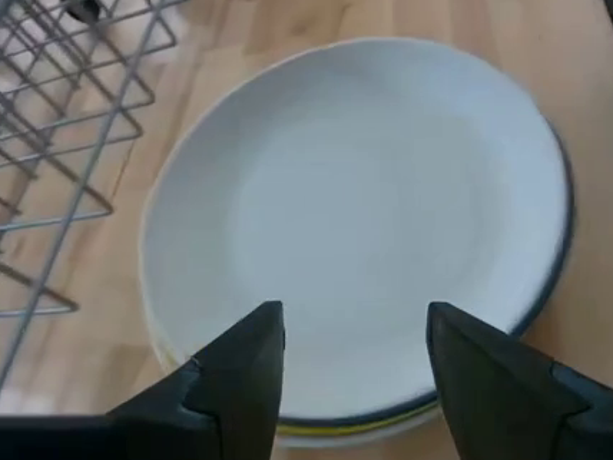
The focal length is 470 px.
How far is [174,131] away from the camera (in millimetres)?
389

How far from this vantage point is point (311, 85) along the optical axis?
26.4 cm

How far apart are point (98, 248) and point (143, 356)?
0.349 feet

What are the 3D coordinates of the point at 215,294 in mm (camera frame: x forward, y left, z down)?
(211, 41, 29)

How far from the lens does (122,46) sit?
499 mm

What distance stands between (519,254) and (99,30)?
20.92 inches

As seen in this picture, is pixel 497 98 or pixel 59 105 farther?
pixel 59 105

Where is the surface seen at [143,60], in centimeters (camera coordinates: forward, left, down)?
(46.8, 16.2, -16.9)

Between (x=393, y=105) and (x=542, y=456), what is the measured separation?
214 millimetres

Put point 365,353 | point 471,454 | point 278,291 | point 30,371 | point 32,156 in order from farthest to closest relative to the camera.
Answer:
point 32,156
point 30,371
point 278,291
point 365,353
point 471,454

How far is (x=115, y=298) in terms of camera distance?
0.31 meters

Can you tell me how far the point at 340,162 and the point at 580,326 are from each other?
13.7 cm

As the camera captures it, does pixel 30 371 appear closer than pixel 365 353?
No

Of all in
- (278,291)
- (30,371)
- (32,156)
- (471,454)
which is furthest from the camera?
(32,156)

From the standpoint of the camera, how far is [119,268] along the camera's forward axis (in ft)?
1.07

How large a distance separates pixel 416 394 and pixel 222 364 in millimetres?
102

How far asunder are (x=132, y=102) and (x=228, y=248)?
0.890 ft

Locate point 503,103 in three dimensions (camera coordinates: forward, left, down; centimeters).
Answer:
(20.8, -8.9, -5.7)

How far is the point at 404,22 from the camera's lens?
36.0cm

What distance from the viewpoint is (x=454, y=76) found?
0.23 m

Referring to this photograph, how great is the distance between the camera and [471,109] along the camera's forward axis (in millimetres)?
222

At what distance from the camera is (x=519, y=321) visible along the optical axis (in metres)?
0.16

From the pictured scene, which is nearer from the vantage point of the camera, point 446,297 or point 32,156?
point 446,297
